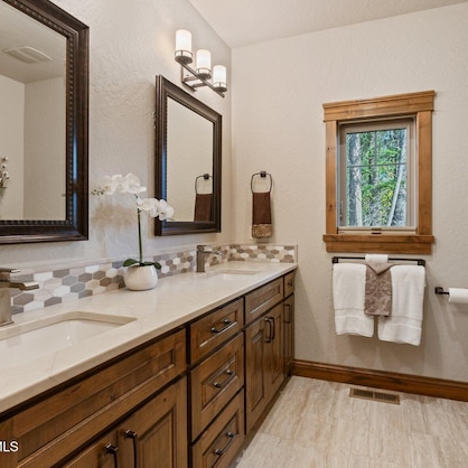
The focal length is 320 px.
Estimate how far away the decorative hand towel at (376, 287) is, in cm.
221.1
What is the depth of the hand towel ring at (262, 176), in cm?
262.5
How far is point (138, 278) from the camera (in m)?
1.482
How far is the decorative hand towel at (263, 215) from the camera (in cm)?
256.4
